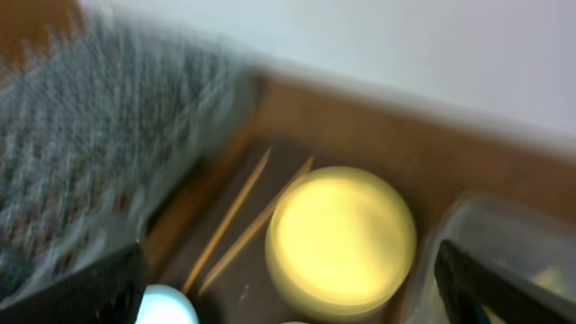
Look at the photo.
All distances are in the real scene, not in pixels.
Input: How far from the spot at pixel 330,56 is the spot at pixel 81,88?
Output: Approx. 49.9 cm.
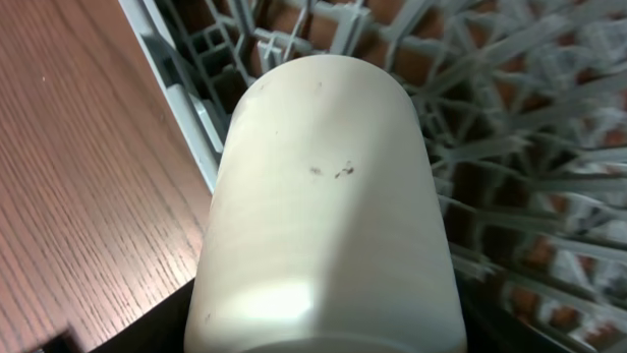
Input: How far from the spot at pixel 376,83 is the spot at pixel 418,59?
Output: Approx. 17.9 cm.
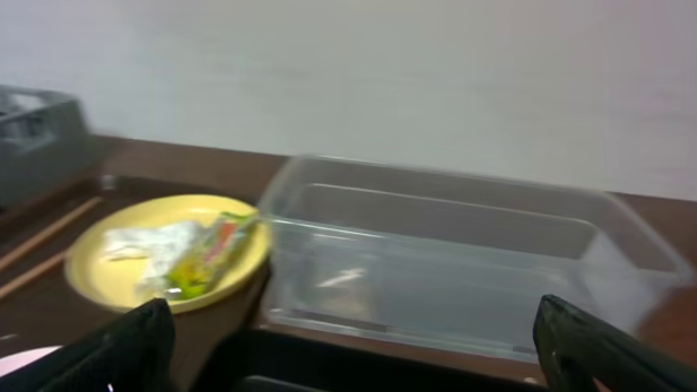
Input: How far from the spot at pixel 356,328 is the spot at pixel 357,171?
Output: Approx. 15.2 cm.
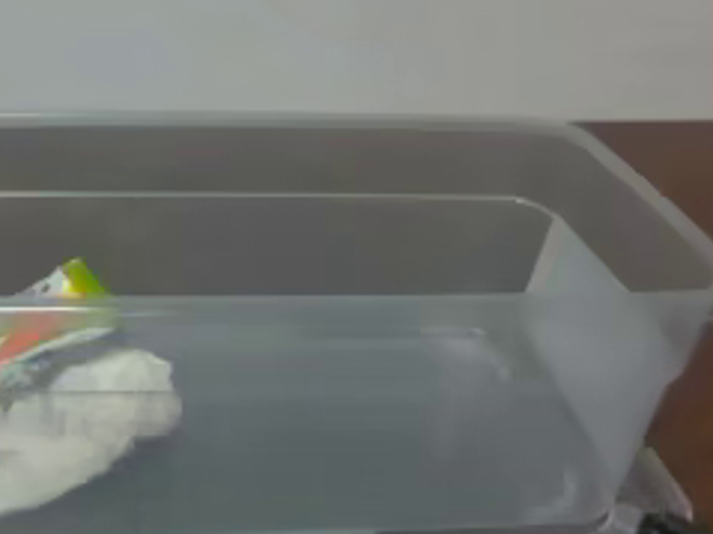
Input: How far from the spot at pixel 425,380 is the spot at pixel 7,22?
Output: Approx. 37.9 cm.
